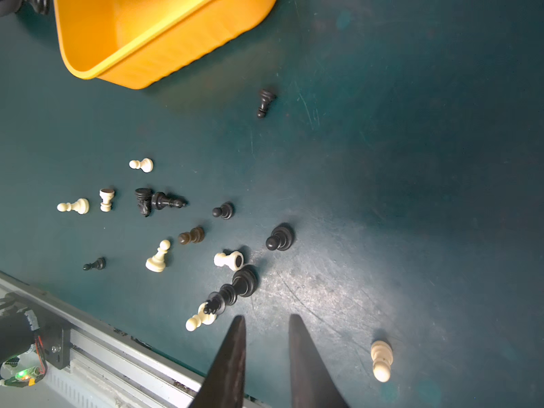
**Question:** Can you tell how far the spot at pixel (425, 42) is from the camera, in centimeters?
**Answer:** 17.6 centimeters

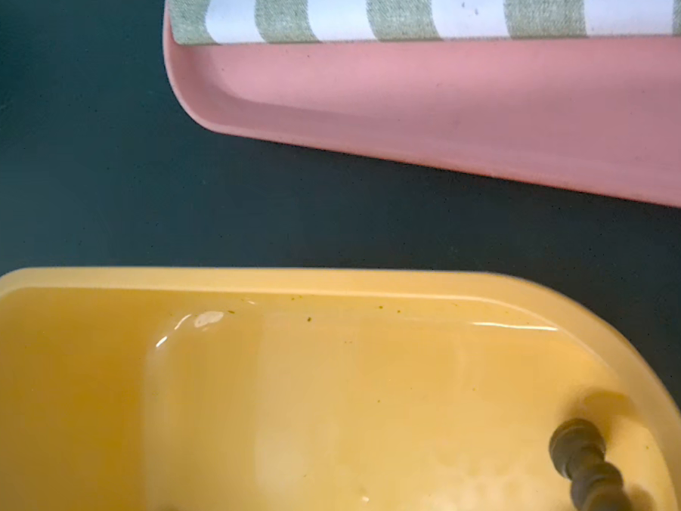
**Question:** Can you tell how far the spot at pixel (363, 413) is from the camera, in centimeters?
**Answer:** 19.9 centimeters

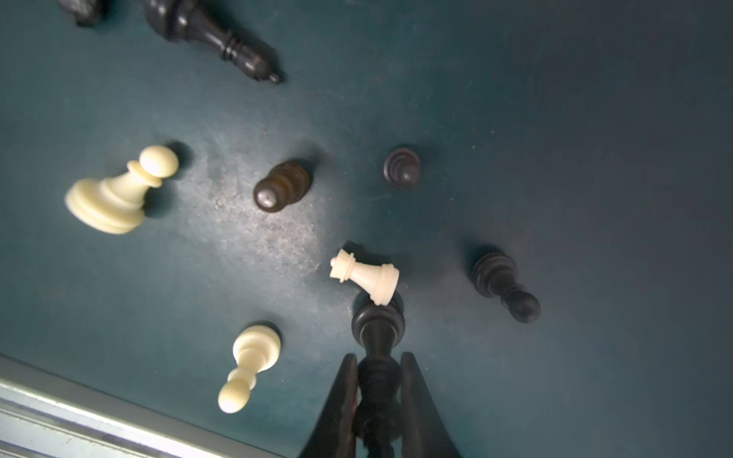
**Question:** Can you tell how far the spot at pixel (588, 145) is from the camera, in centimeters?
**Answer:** 11.2 centimeters

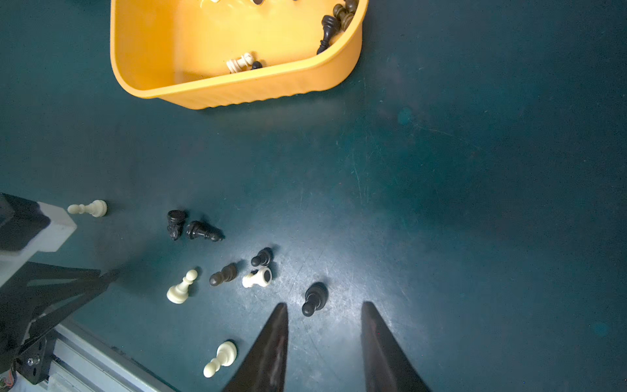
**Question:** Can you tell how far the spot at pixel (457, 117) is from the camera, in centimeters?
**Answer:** 19.7 centimeters

